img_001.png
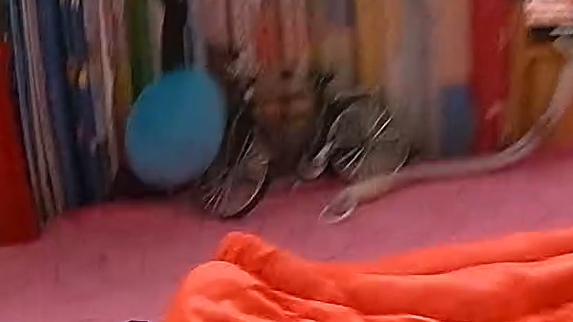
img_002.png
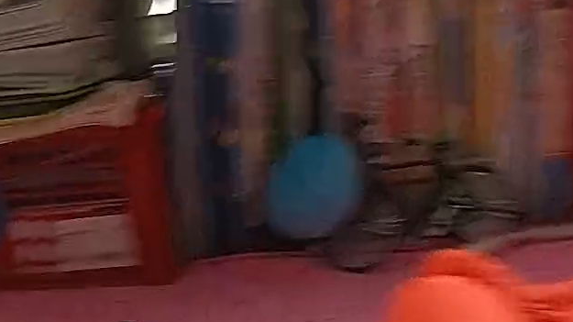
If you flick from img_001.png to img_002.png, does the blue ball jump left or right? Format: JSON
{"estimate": "right"}

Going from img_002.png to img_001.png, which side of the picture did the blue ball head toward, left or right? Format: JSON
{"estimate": "left"}

